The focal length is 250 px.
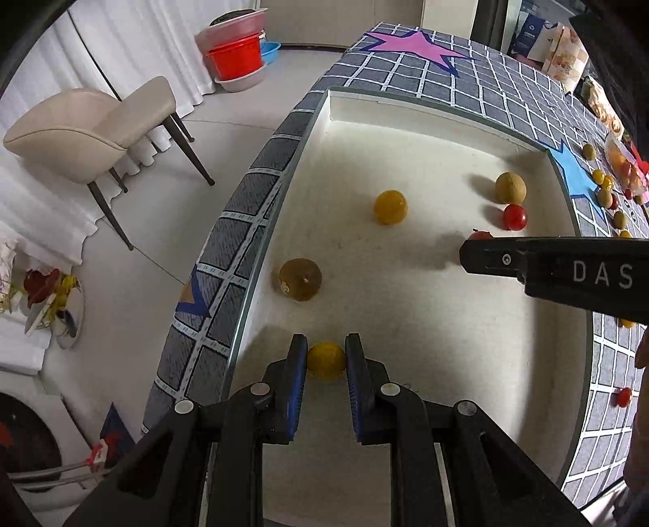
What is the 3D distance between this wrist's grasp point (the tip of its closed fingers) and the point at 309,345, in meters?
0.009

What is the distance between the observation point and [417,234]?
14.9 cm

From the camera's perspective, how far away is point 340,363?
0.113 meters

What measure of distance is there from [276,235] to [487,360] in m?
0.143

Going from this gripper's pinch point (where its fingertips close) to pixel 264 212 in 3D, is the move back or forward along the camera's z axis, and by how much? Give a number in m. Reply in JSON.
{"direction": "forward", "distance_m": 0.033}

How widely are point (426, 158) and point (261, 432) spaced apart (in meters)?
0.203

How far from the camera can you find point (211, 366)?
0.131 metres

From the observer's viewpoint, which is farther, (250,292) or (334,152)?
(334,152)

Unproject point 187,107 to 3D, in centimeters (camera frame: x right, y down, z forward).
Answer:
(-83.7, -101.7, 107.1)

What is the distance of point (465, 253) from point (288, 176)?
0.359 feet

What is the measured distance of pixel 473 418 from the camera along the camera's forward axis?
0.059 metres

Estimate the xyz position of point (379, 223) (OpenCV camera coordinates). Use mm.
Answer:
(33, -33, 153)

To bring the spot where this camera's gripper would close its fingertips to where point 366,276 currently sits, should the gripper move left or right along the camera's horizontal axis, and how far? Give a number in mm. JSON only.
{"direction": "right", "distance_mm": 22}

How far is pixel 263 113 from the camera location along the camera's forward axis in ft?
3.328

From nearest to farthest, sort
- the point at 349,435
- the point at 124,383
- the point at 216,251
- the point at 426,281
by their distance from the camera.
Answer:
the point at 349,435
the point at 426,281
the point at 216,251
the point at 124,383

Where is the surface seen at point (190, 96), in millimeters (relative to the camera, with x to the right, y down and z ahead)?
(-819, -1080, 1042)

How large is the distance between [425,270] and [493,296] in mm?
49

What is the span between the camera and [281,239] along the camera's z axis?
0.144 m

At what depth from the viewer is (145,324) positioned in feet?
2.347

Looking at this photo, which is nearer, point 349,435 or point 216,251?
point 349,435

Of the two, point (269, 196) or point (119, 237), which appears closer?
point (269, 196)

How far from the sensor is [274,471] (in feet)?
0.353

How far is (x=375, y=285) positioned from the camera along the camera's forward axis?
0.458 feet

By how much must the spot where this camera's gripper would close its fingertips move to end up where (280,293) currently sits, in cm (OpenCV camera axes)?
(-2.6, -2.5, 0.9)

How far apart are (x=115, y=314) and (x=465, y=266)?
1127 mm

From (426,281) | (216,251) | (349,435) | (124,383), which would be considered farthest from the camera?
(124,383)

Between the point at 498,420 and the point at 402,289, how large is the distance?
105 millimetres
